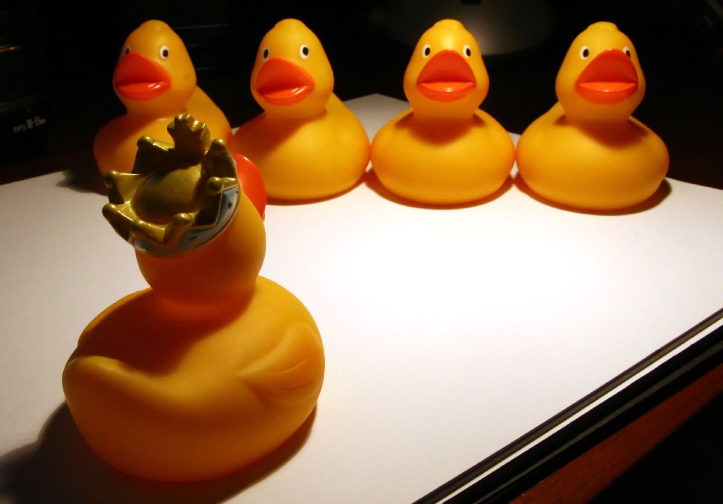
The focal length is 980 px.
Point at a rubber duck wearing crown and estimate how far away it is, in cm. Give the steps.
Pixel: (193, 326)
Edges: (187, 115), (193, 480)
Apparent size = √((193 − 187)² + (480 − 115)²) = 365 px
Real size ≈ 10.5 cm
Distance = focal length × real size ÷ apparent size = 980 × 10.5 ÷ 365 = 28.2 cm
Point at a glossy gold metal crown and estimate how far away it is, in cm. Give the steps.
Pixel: (173, 190)
Edges: (124, 238), (224, 143)
Apparent size = √((224 − 124)² + (238 − 143)²) = 138 px
Real size ≈ 3.8 cm
Distance = focal length × real size ÷ apparent size = 980 × 3.8 ÷ 138 = 27.0 cm
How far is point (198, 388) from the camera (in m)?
0.281
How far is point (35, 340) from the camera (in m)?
0.356
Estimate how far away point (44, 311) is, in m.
0.374
